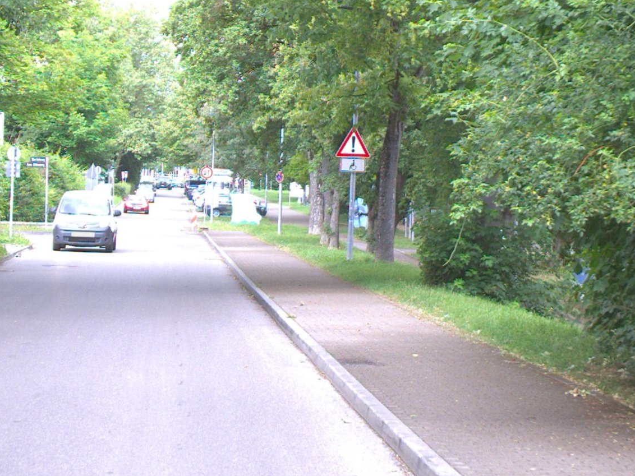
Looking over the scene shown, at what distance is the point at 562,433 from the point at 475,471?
7.45 ft

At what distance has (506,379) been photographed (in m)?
17.0

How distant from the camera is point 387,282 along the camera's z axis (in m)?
34.7

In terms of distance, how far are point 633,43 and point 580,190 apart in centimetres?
99

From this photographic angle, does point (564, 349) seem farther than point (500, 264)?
No

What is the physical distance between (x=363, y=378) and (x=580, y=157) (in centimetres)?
556

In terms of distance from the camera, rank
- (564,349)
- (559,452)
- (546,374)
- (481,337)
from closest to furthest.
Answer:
(559,452)
(546,374)
(564,349)
(481,337)

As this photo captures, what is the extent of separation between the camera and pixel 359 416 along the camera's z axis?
15058 millimetres

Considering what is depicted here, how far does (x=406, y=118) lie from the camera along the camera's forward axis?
141 feet

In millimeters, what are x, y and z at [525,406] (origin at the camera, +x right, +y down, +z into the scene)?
(1612, 1293, 14961)

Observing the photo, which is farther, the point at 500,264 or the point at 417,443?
the point at 500,264

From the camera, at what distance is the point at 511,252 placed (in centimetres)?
3435

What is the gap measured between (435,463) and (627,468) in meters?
1.11

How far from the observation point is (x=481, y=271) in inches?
1371

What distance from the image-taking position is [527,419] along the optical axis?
550 inches

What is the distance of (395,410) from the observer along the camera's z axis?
47.1 ft

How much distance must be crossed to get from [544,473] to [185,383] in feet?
22.5

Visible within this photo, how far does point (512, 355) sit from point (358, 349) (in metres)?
1.64

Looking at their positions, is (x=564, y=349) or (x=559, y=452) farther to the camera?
(x=564, y=349)

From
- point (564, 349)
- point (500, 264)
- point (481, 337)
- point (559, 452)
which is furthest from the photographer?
point (500, 264)

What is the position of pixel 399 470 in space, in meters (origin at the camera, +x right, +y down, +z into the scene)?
(0.51, 1.43, 11.97)

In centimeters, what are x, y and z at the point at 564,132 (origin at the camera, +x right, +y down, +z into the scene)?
(157, -67, 1234)

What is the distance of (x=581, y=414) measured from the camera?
14.4 metres
